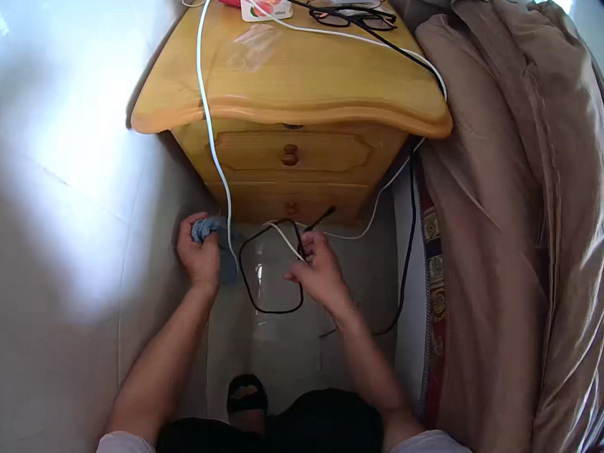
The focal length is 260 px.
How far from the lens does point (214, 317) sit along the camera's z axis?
0.631 metres

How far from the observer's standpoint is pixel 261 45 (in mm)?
241

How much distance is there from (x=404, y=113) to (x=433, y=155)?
10.9 cm

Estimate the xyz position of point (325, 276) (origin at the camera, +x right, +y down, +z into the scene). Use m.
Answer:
(0.036, 0.073, 0.376)

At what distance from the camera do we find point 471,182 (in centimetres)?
24.6

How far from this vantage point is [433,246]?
351 mm

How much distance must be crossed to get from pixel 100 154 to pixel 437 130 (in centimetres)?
39.3

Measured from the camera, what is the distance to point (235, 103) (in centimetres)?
24.7

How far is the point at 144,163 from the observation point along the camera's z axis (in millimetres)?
316

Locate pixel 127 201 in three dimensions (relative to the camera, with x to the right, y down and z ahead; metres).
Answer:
(-0.226, -0.034, 0.283)

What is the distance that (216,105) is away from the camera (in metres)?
0.250

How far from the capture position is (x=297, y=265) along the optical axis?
0.401 meters

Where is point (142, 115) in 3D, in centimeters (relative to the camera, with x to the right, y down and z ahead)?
(-18.5, -13.5, 24.5)

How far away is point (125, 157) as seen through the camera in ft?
0.885

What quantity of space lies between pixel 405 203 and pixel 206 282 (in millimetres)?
432
